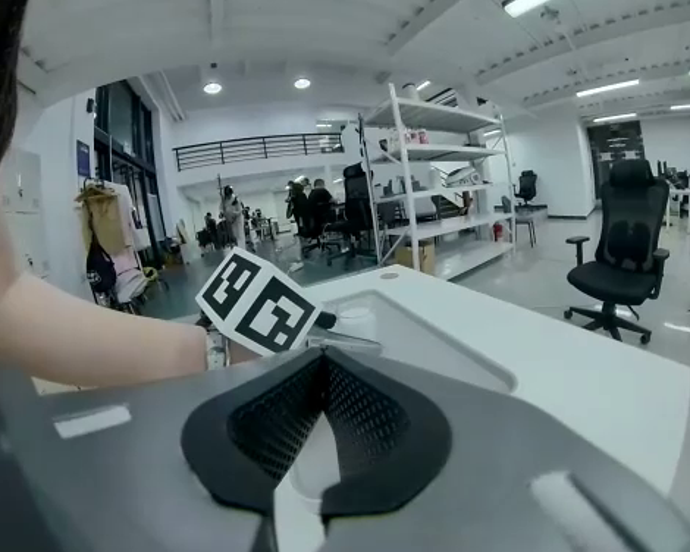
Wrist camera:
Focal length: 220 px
Need to know the nearer one: the spot at pixel (210,207) or the spot at pixel (317,248).
=> the spot at pixel (317,248)
Need to know the nearer one: the spot at pixel (213,147) or the spot at pixel (486,168).
=> the spot at pixel (486,168)
Need to know the nearer one: the spot at pixel (466,103) or the spot at pixel (215,292).
=> the spot at pixel (215,292)
Where along the depth axis is the spot at pixel (516,256), counting from the camera?
=> 2.55 m
I want to know how far the spot at pixel (486,168) is from the spot at pixel (210,207).
=> 6.22 m
Kindly provide the distance between the spot at pixel (466,103) and the spot at pixel (516,256).
=> 2.26 m
